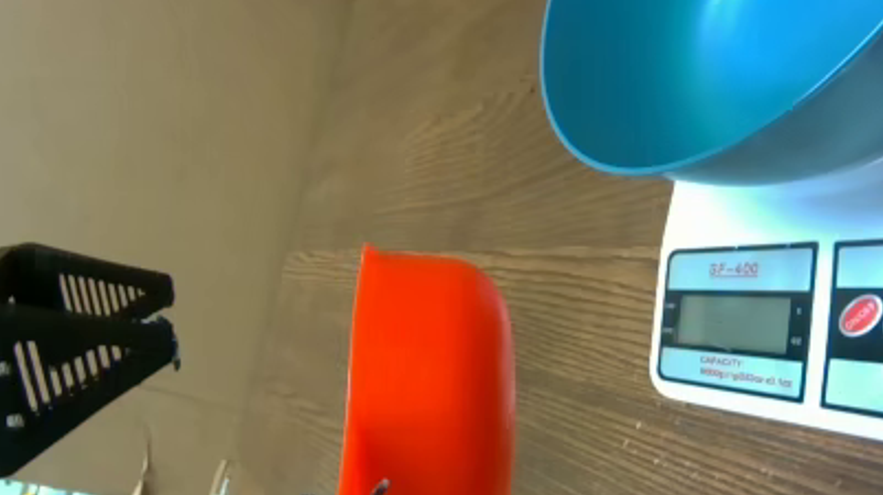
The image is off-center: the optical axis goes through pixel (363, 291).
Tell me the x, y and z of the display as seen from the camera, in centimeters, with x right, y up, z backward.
14.3, -1.3, -27.1
